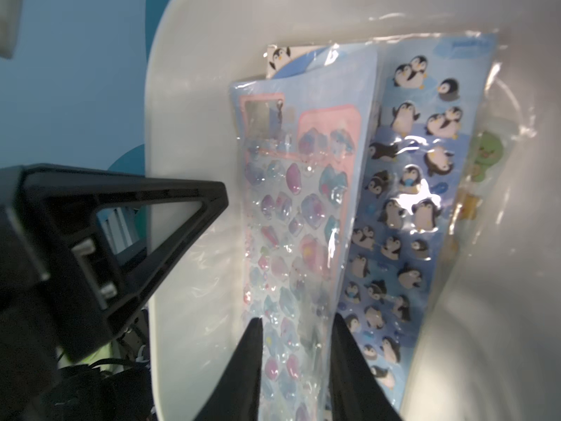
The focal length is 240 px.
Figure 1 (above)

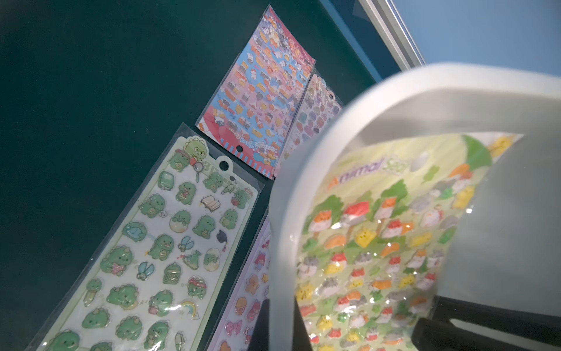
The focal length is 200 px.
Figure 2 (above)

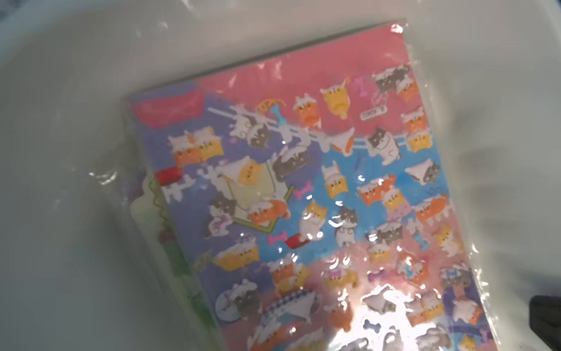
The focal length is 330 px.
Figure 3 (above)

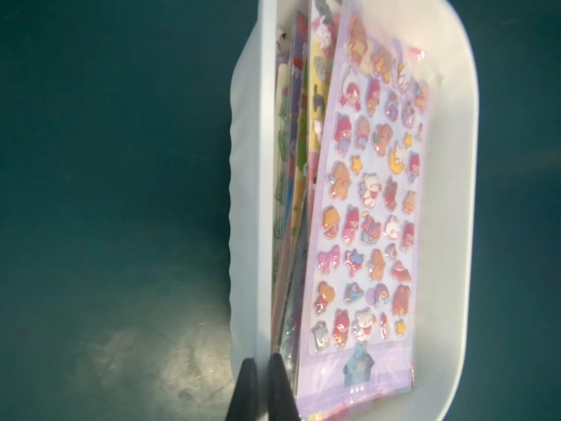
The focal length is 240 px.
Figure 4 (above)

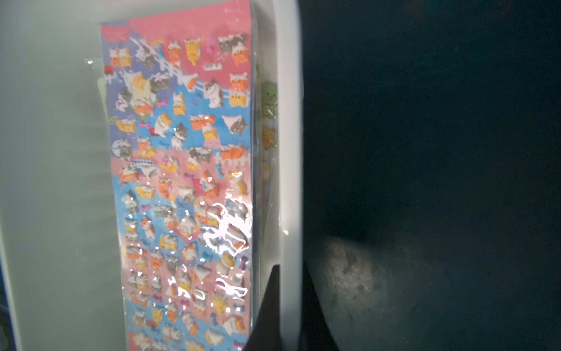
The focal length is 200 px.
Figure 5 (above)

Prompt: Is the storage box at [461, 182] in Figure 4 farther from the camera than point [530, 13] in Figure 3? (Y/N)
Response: Y

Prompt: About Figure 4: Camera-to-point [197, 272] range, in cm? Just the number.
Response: 17.0

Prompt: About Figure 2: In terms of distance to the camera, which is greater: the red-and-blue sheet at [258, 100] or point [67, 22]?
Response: red-and-blue sheet at [258, 100]

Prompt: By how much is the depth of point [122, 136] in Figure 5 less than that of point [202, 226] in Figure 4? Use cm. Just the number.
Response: 5.4

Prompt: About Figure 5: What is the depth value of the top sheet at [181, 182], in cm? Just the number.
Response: 11.2

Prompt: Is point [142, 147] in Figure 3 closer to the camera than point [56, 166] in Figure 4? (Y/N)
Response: Y

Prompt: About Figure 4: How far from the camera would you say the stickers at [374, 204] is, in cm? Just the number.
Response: 13.5

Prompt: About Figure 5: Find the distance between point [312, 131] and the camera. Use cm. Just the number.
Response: 14.6

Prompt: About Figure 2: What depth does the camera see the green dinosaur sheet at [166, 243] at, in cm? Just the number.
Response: 16.2

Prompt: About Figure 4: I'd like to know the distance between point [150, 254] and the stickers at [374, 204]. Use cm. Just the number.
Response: 15.0

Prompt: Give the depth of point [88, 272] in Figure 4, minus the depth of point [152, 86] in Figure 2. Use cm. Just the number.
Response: -2.6

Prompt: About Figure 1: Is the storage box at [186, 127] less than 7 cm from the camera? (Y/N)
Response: N

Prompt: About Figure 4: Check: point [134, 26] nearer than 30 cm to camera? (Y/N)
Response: Y

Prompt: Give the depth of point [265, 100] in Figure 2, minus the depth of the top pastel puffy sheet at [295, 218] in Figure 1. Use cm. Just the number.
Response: 13.2

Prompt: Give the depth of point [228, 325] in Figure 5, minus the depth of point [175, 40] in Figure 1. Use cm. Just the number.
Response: 2.8

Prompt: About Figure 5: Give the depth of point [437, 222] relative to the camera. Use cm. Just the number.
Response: 12.3

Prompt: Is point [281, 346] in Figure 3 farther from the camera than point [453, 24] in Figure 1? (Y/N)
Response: Y

